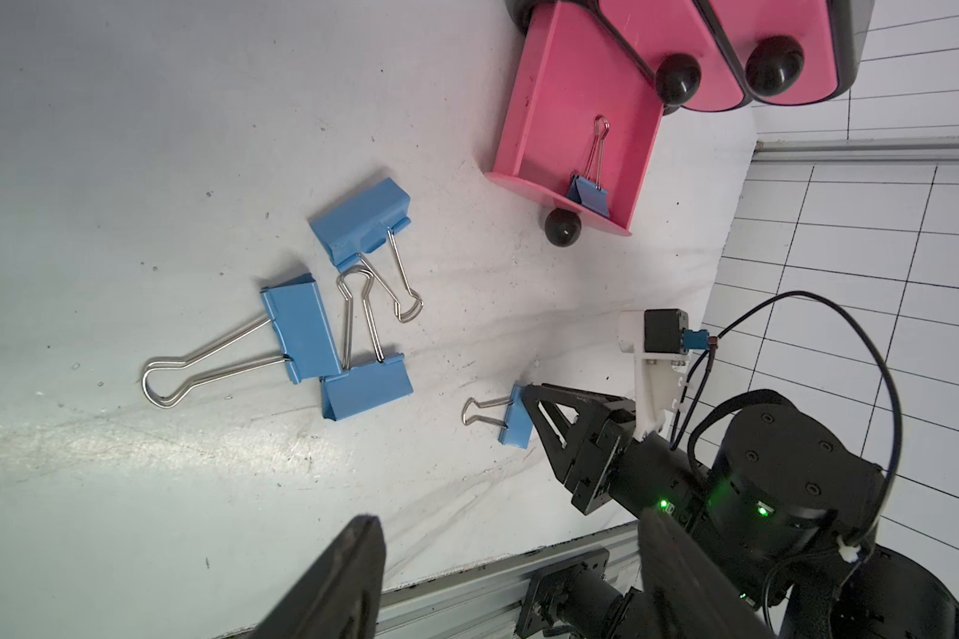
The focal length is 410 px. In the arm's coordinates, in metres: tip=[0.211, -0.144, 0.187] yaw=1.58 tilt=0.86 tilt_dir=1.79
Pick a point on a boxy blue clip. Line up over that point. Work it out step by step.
Boxy blue clip: at (296, 316)
Going straight down, the gripper lands at: (240, 336)
Gap right in the image ≈ 0.023 m
Gap up in the image ≈ 0.006 m
Image right, in the arm's axes = (cos(yaw), sin(yaw)) = (cos(1.58), sin(1.58)) = (-0.009, 1.000)
Image up, in the arm's axes = (-sin(yaw), cos(yaw)) = (-1.000, -0.009)
Move = gap right × image right + gap up × image up = 0.023 × (-0.009, 1.000) + 0.006 × (-1.000, -0.009) = (-0.006, 0.023) m
Goal = tip + move = (0.211, -0.144) + (-0.006, 0.023) = (0.205, -0.121) m
Distance to move = √((-0.006)² + 0.023²) = 0.024 m
Lined up to begin with (within 0.02 m)? 0.024 ≥ 0.02, so no
